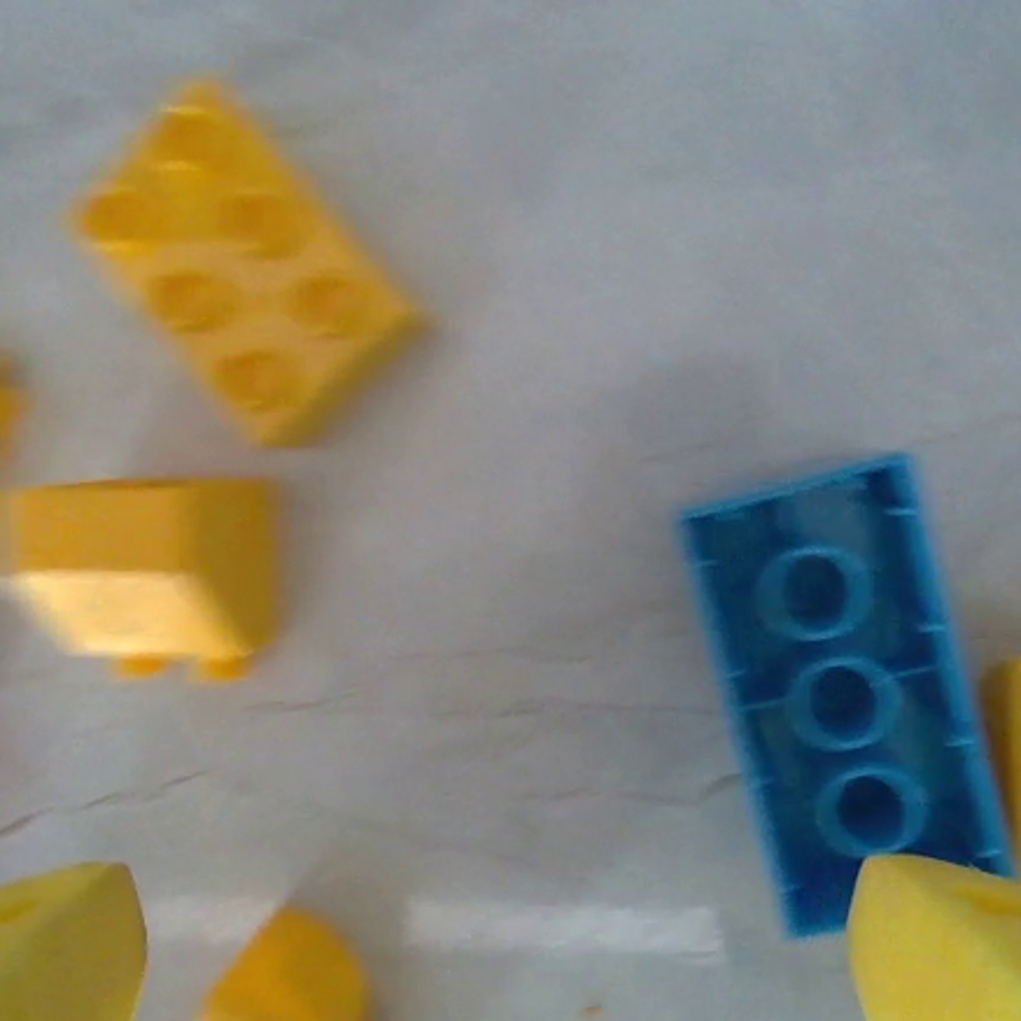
Ignore everything else; how wide is the yellow brick at x=145, y=572? I need it in inches. Just the number. 1.7
Length of the straight line joining the yellow lego at x=206, y=227 and the blue lego at x=812, y=569? I need it in inches. Just the number. 4.0
